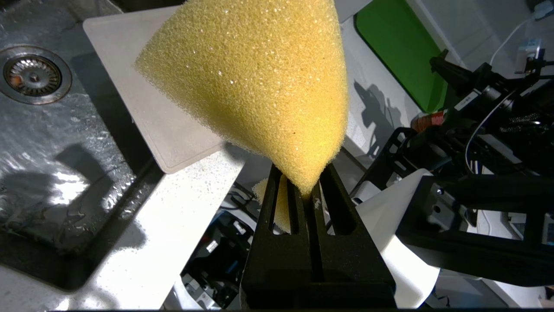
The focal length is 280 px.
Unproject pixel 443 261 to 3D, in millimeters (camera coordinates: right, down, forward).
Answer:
(152, 93, 254)

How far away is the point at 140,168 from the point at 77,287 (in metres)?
0.294

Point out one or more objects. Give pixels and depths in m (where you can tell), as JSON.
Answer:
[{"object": "sponge", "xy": [259, 82]}, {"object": "drain", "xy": [32, 76], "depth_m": 0.529}]

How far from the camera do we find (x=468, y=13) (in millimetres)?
881

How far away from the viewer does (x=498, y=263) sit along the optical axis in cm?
21.9

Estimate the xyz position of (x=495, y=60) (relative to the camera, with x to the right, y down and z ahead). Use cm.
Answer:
(73.2, -33.5, 93.1)

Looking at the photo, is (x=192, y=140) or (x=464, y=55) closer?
(x=192, y=140)

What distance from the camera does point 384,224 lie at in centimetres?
31.2

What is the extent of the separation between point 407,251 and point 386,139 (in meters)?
0.504

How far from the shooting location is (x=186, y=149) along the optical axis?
44.6 cm

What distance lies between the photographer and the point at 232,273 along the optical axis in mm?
1083

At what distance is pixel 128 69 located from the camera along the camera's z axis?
0.425 metres

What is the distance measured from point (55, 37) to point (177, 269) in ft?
1.725

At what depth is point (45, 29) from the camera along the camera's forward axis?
0.550 metres

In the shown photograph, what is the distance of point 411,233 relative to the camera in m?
0.267

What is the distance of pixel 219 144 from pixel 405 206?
307mm

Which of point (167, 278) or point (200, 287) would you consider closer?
point (167, 278)

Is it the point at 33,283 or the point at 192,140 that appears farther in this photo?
the point at 192,140
